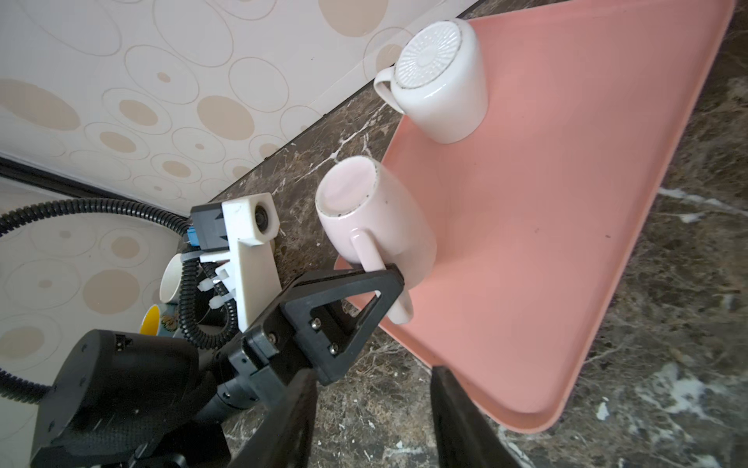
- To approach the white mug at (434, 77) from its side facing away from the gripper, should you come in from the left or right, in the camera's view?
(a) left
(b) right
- (b) right
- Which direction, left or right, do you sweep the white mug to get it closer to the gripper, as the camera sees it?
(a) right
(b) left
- (b) left
